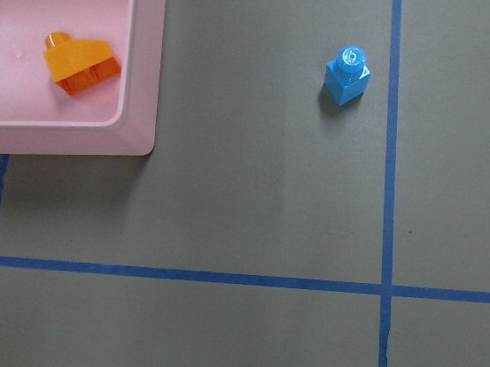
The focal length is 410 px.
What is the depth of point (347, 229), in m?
0.398
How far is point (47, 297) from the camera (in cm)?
39.4
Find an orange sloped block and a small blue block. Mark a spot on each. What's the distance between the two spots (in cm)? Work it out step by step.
Orange sloped block: at (80, 64), depth ≈ 40.1 cm
Small blue block: at (347, 74), depth ≈ 37.8 cm
Difference across the image ≈ 25.9 cm
Depth difference = 40.1 - 37.8 = 2.3 cm
Total distance = √(difference across the image² + depth difference²) = √(25.9² + 2.3²) = 26.0 cm
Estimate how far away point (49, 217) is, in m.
0.408
